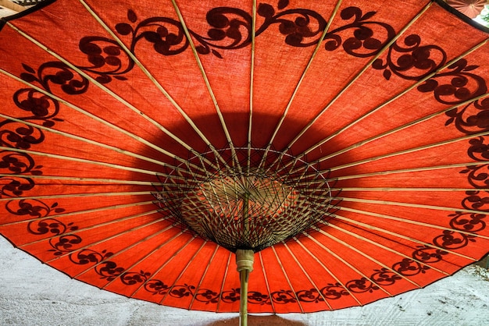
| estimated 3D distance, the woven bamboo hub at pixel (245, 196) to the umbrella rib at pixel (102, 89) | 0.60 m |
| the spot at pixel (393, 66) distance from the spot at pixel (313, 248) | 0.93 m |
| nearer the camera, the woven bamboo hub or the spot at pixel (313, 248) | The woven bamboo hub |
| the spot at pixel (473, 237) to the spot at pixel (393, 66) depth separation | 0.53 m |
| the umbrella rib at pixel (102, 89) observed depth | 1.77 m |
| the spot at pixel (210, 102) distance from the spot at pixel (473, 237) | 1.15 m |
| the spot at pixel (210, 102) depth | 1.82 m |
